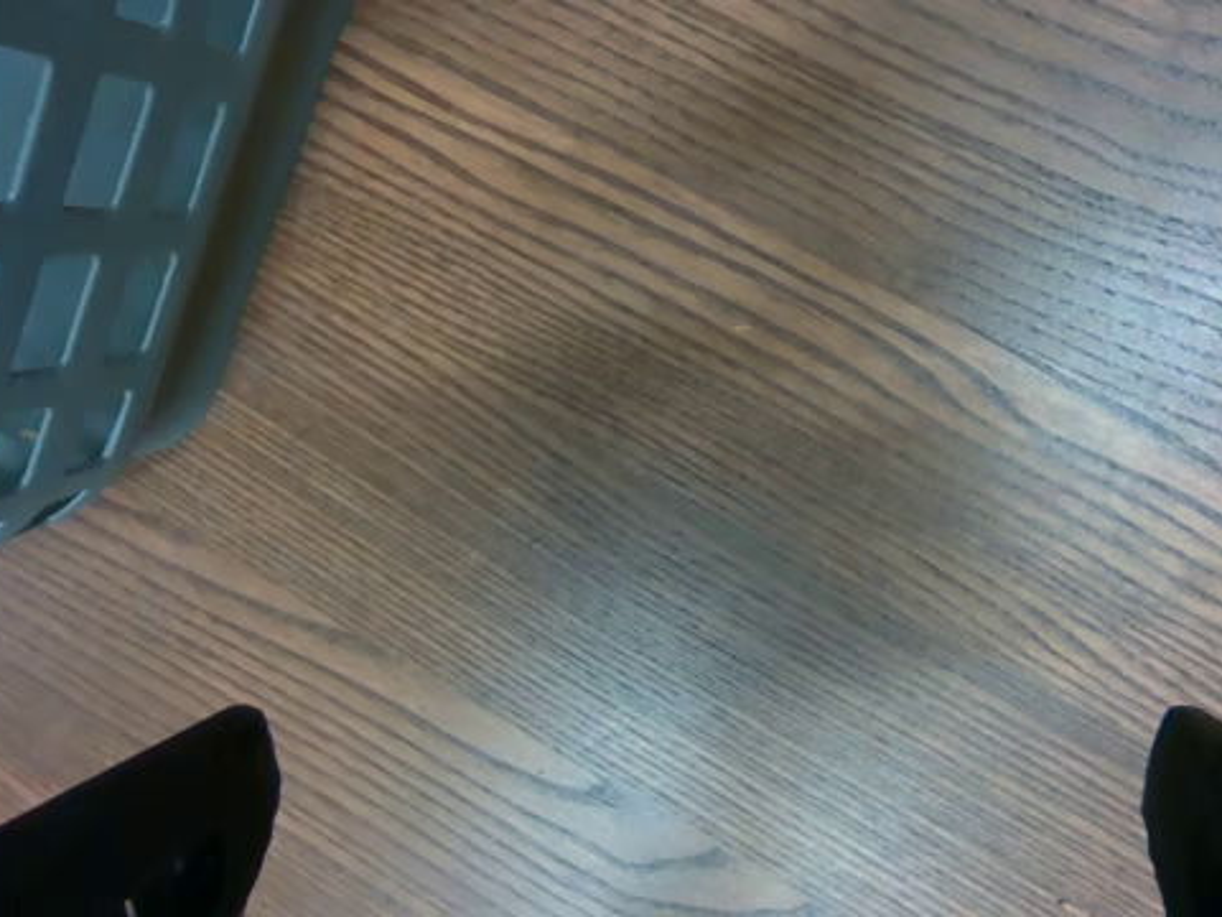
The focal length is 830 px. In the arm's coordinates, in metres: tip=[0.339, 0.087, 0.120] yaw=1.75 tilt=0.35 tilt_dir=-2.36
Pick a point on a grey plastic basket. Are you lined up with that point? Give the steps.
Grey plastic basket: at (92, 289)
Where the gripper would land: (794, 508)
Error right in the image ≈ -0.143 m
Error up in the image ≈ 0.054 m
Image right, in the arm's axes = (cos(yaw), sin(yaw)) = (cos(1.75), sin(1.75)) = (-0.178, 0.984)
Image up, in the arm's axes = (-sin(yaw), cos(yaw)) = (-0.984, -0.178)
Move = error right · image right + error up · image up = -0.143 · (-0.178, 0.984) + 0.054 · (-0.984, -0.178) = (-0.028, -0.150) m
Goal = tip + move = (0.339, 0.087) + (-0.028, -0.150) = (0.311, -0.063) m
Length of the move = √((-0.028)² + (-0.150)²) = 0.153 m
Lined up (within 0.02 m)? 0.153 ≥ 0.02, so no
